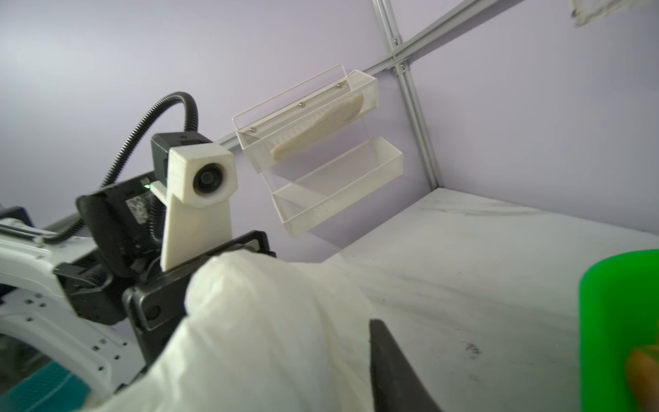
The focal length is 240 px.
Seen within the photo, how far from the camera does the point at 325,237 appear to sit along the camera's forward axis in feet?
2.384

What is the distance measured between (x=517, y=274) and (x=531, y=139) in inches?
9.75

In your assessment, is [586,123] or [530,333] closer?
[530,333]

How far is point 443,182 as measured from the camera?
2.476ft

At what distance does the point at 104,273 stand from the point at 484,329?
460mm

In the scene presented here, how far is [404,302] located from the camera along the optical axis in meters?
0.441

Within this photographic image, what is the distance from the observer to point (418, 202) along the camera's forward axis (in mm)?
723

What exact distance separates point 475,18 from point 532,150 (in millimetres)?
263

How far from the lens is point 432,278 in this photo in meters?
0.456

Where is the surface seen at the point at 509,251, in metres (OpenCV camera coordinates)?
(0.325, 0.077, 0.432)

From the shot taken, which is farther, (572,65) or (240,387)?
(572,65)

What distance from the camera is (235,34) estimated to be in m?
0.553

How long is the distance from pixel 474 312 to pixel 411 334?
0.101 metres

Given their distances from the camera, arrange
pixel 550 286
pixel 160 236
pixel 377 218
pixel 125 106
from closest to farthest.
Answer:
pixel 160 236, pixel 550 286, pixel 125 106, pixel 377 218

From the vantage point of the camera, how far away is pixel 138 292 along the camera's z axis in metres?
0.137

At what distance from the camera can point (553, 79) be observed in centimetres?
38.1

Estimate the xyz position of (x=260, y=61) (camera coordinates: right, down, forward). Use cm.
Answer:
(-17.4, -33.9, 57.9)

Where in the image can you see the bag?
(267, 322)
